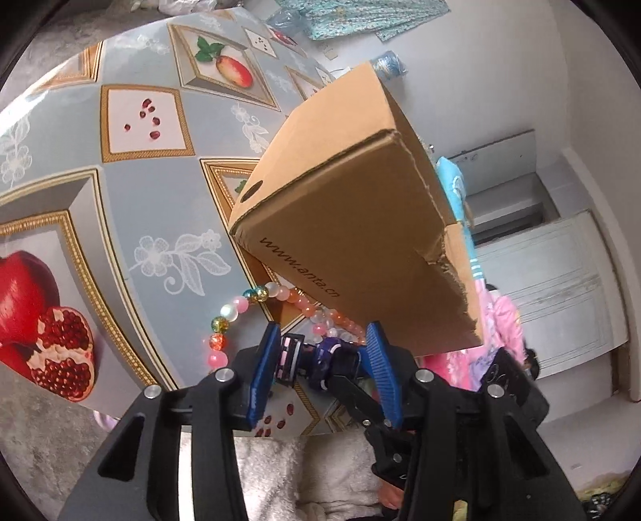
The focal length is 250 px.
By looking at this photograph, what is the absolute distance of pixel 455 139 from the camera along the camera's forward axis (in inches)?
82.02

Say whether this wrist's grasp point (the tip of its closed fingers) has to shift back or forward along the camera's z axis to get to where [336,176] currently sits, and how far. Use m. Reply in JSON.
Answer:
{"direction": "back", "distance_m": 0.030}

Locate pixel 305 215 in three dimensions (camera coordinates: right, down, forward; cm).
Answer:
(-0.8, -2.8, 12.3)

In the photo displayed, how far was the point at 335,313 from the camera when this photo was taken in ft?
0.69

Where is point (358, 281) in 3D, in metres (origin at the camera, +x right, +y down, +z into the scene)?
(0.026, 0.008, 0.167)

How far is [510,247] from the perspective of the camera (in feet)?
7.15

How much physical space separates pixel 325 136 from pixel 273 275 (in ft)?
0.33

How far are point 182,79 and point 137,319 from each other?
18.9 cm

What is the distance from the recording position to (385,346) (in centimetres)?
10.0

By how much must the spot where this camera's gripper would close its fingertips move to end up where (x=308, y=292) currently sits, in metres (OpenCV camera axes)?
(-0.009, -0.017, 0.062)

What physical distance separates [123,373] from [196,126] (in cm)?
16.6

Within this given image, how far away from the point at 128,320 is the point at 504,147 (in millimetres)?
3215

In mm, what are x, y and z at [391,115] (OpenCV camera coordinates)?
(31, -67, 88)

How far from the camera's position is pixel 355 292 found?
18.1 cm

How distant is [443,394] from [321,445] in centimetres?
19.9

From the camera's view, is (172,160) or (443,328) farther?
(443,328)

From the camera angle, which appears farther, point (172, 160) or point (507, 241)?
point (507, 241)

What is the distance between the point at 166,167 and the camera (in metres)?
0.12

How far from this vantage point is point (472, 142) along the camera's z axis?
2.06m

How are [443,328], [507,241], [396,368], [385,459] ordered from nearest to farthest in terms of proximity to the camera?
1. [396,368]
2. [385,459]
3. [443,328]
4. [507,241]

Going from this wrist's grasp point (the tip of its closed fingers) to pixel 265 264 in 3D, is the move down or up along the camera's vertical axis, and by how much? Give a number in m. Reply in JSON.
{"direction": "up", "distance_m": 0.039}

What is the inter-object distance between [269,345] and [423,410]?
6.7 cm

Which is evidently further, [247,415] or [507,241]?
[507,241]

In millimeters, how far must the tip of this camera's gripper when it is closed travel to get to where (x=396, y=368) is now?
53

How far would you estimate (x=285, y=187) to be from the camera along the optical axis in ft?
0.37

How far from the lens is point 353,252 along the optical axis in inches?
5.60

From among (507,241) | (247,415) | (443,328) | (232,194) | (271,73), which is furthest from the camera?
(507,241)
